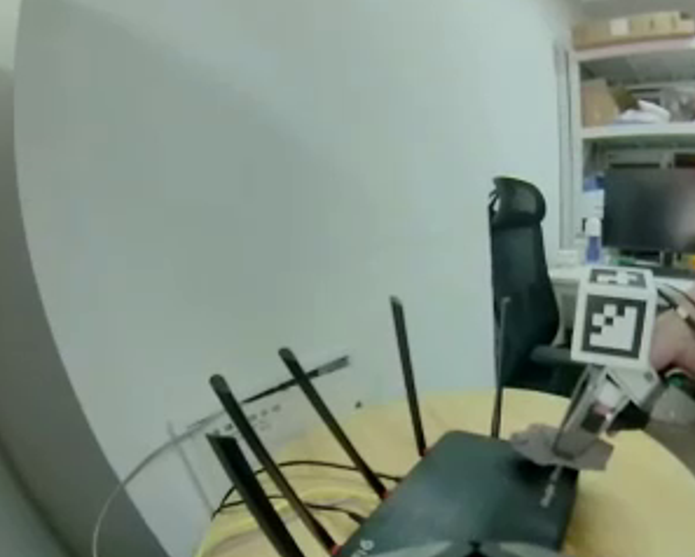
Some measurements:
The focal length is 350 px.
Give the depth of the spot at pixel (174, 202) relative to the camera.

That's 49.2 cm.

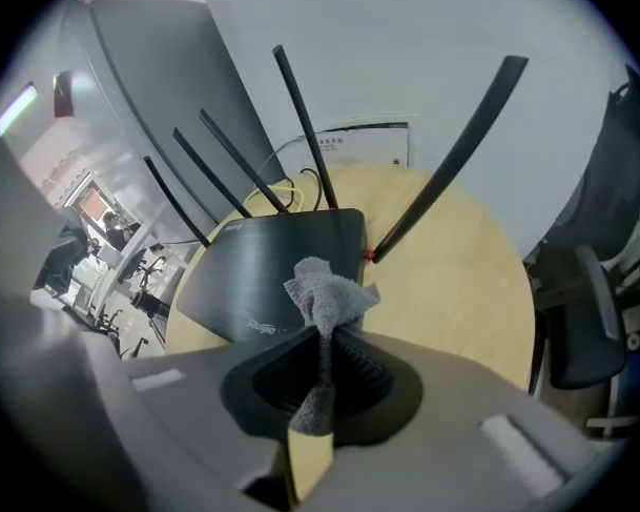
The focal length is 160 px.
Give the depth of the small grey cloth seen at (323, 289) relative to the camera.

That's 11.2 cm.

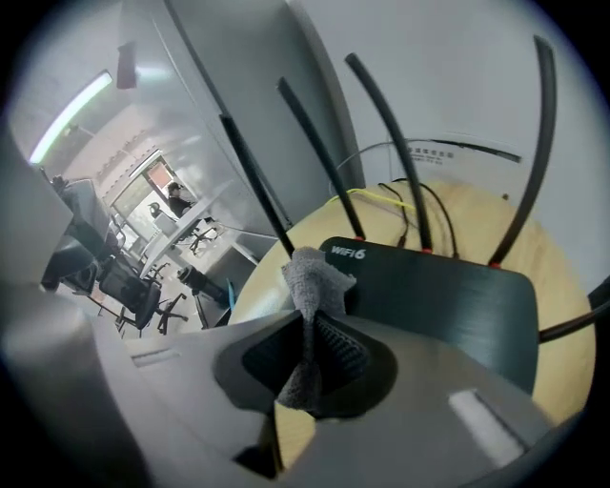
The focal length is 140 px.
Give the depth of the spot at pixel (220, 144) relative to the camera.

That's 21.3 cm.

